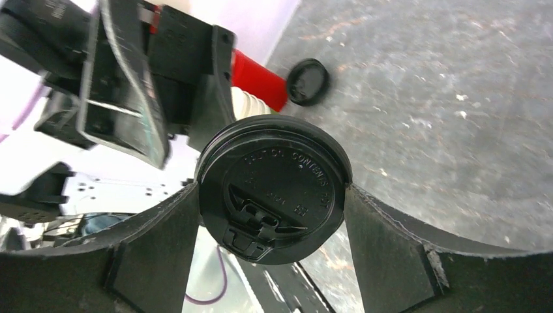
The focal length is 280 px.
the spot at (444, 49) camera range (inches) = 16.1
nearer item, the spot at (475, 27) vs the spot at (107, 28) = spot at (107, 28)
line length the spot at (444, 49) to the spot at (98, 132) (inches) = 17.7
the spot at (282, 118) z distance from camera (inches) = 5.7
